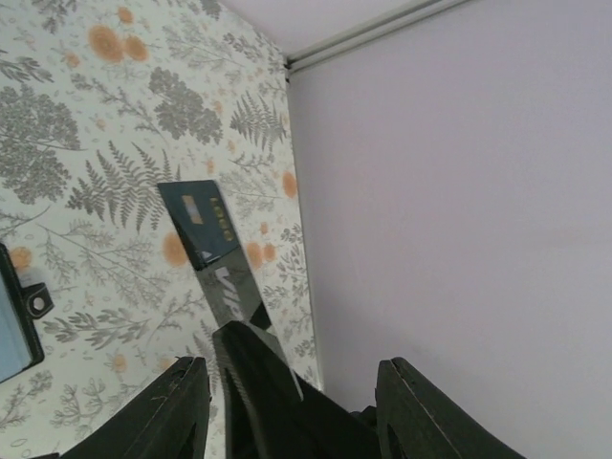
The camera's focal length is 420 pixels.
> I want to know how far point (552, 392) is from the camera. (Unit: centimetres)
61.2
> From where the camera stands, is point (433, 281) or point (62, 68) closer?
point (62, 68)
> Range to point (382, 338)? (Unit: centimetres)
74.1
> Distance of point (153, 132) from the lens? (Unit: centimetres)
47.7
